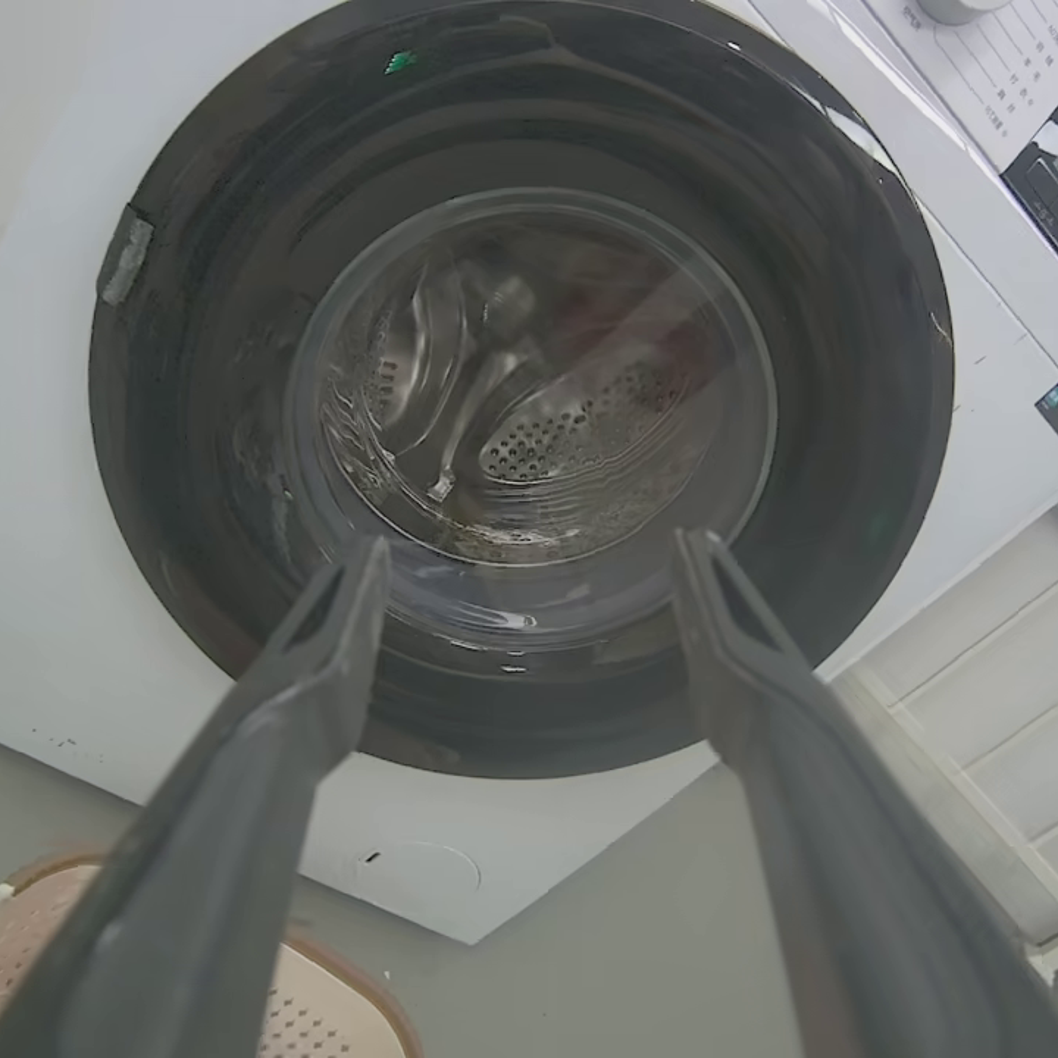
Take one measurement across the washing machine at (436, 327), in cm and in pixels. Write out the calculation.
True span ~ 62.3 cm
Opposite edges: (41, 150), (971, 567)
Span in the image = sqrt((971 - 41)**2 + (567 - 150)**2) = 1019 px
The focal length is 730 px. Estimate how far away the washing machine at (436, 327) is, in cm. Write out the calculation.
Depth = focal length * true span / span in the image = 730 * 62.3 / 1019 = 44.6 cm
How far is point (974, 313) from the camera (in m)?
0.427
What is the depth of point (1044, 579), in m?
1.688
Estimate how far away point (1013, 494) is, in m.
0.487
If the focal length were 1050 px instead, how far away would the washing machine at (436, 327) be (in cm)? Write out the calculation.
Depth = focal length * true span / span in the image = 1050 * 62.3 / 1019 = 64.2 cm
